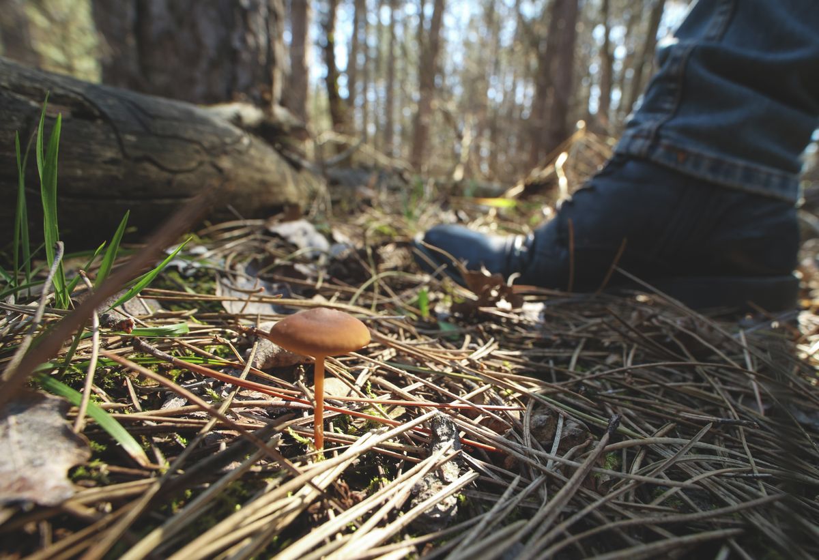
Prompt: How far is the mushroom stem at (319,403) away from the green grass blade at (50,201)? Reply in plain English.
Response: I get 129 millimeters.

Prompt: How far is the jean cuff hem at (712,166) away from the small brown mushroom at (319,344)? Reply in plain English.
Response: I get 324 millimeters.

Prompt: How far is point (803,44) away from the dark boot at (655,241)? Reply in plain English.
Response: I get 153 millimeters.

